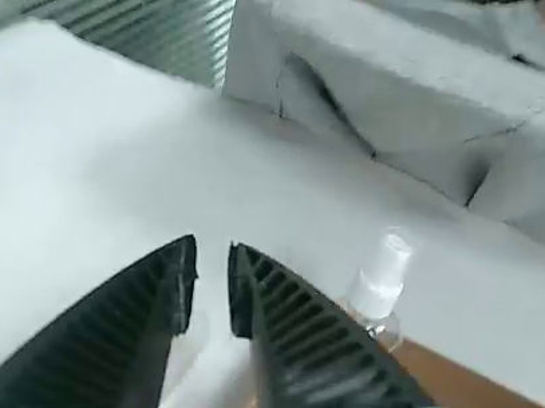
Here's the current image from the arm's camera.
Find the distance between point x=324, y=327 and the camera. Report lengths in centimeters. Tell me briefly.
The distance between the lens and point x=324, y=327 is 10.3 cm.
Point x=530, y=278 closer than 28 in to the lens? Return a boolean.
True
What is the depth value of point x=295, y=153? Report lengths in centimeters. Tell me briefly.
Point x=295, y=153 is at a depth of 53.0 cm.
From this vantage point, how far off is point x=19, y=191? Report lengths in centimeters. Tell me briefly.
The camera sees point x=19, y=191 at a depth of 48.1 cm.
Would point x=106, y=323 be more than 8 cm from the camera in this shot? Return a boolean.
True
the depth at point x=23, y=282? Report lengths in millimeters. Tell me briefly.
The distance between the lens and point x=23, y=282 is 421 mm.
